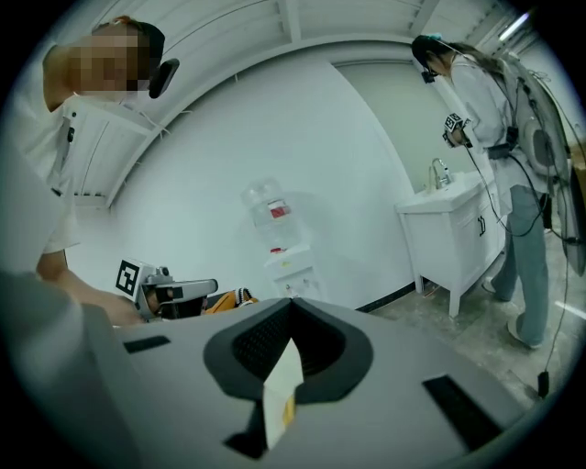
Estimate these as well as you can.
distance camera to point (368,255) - 1.031 m
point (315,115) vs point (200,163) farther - point (200,163)
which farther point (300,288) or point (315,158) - point (315,158)
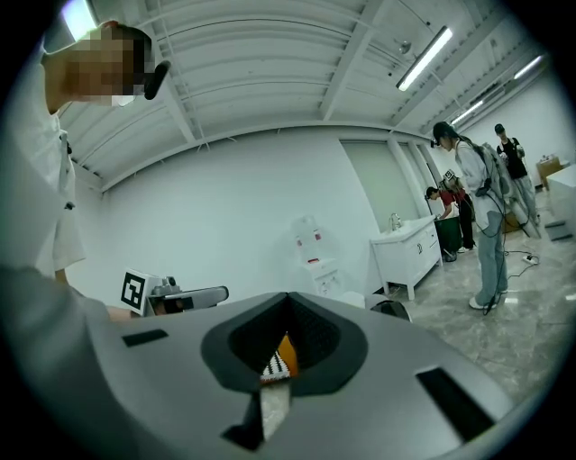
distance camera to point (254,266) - 1.455 m
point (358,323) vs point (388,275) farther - point (388,275)
